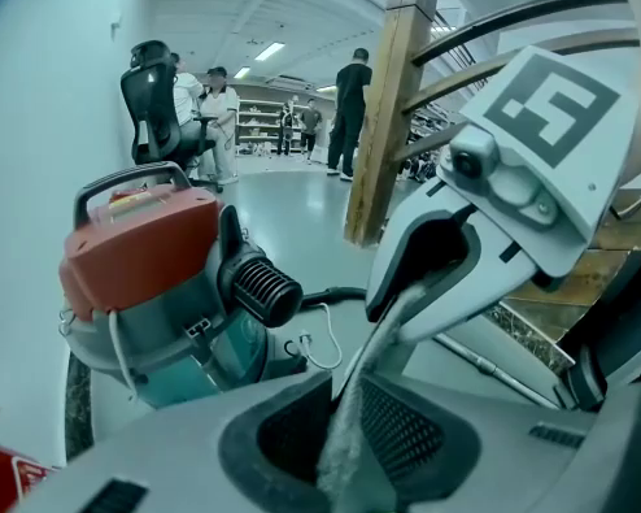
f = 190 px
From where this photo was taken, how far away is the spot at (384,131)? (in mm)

729 mm

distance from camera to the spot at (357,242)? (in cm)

103.6 cm

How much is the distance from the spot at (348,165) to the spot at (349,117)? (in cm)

57.5 cm

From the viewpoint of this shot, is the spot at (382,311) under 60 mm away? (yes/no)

No

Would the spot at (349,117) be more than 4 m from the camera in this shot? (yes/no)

No

